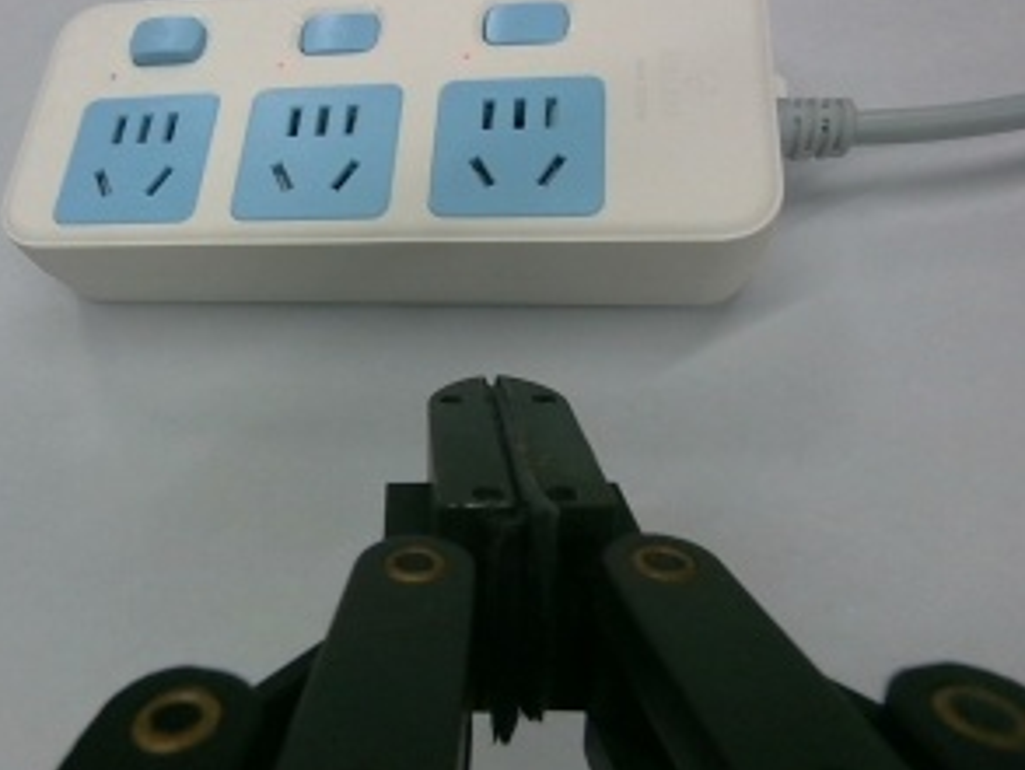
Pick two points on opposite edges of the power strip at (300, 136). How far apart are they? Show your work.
Real size ≈ 16.4 cm
Edges: (26, 136), (774, 136)
Apparent size = 774 - 26 = 748 px
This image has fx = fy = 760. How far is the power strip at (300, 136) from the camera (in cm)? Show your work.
Distance = focal length × real size / apparent size = 760 × 16.4 / 748 = 16.7 cm
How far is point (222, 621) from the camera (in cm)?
15.9
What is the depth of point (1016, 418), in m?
0.150
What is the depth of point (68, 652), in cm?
16.2
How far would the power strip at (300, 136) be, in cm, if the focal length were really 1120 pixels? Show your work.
Distance = focal length × real size / apparent size = 1120 × 16.4 / 748 = 24.6 cm
